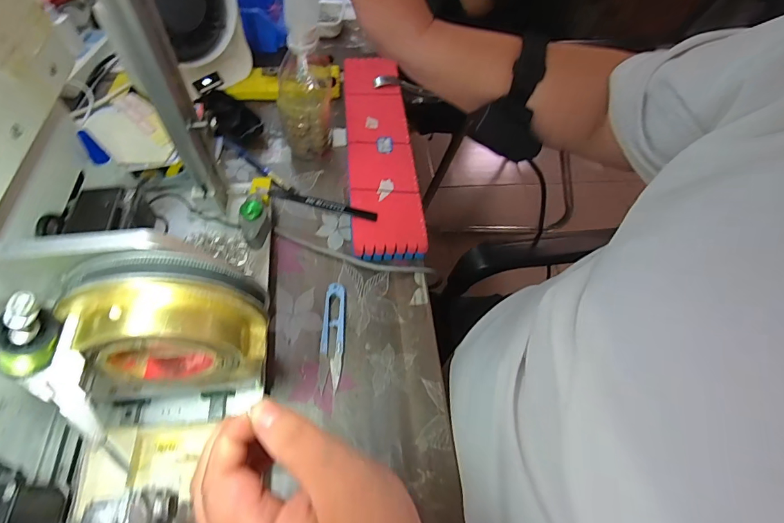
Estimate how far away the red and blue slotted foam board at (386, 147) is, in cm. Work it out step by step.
Endpoints: (374, 58), (391, 260)
True size: about 26.3 cm
Size in the image = sqrt((391 - 374)^2 + (260 - 58)^2) = 203 px
Focal length: about 400 px
Distance from the camera = focal length * true size / size in the image = 400 * 26.3 / 203 = 51.8 cm
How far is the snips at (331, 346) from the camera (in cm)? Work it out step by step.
Endpoints: (339, 283), (332, 397)
True size: about 11.1 cm
Size in the image = sqrt((339 - 332)^2 + (397 - 283)^2) = 114 px
Distance from the camera = focal length * true size / size in the image = 400 * 11.1 / 114 = 38.9 cm
